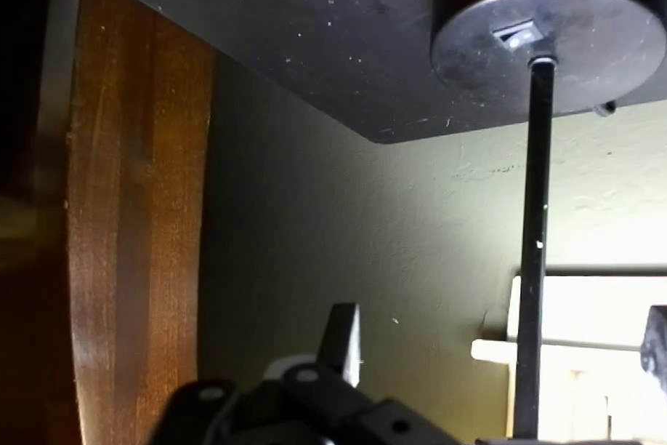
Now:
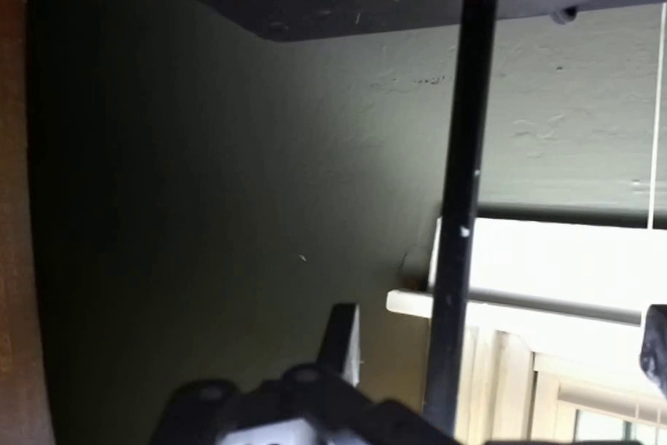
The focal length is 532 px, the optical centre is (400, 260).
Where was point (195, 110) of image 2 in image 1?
[307, 204]
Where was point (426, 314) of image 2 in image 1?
[507, 360]
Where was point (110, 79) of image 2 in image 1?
[239, 183]
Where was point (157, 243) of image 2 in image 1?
[268, 315]
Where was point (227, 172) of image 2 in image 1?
[331, 252]
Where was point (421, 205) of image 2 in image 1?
[498, 269]
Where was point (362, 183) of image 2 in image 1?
[447, 254]
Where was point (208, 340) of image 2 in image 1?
hidden
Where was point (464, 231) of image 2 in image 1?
[538, 246]
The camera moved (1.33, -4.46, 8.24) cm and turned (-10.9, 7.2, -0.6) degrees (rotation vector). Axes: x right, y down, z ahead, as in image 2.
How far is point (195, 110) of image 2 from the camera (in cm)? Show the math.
Match in image 1: (307, 204)
Lens distortion: small
Corrected for the turn = (307, 204) rotated by (10.9, -7.2, 0.6) degrees = (232, 93)
Shift in x = 232 - 195 = 37 px
Pixels from centre = 232 - 400 = -168 px
Depth = (focal length * move right - pixels from centre * move ahead) / shift = (532 * 1.33 - (-168) * 8.24) / 37 = (707.56 - (-1384.32)) / 37 = 2091.88 / 37 = 56.5 cm
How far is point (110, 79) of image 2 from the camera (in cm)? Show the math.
Match in image 1: (239, 183)
Lens distortion: small
Corrected for the turn = (239, 183) rotated by (10.9, -7.2, 0.6) degrees = (154, 66)
Shift in x = 154 - 110 = 44 px
Pixels from centre = 154 - 400 = -246 px
Depth = (focal length * move right - pixels from centre * move ahead) / shift = (532 * 1.33 - (-246) * 8.24) / 44 = (707.56 - (-2027.04)) / 44 = 2734.6 / 44 = 62.1 cm
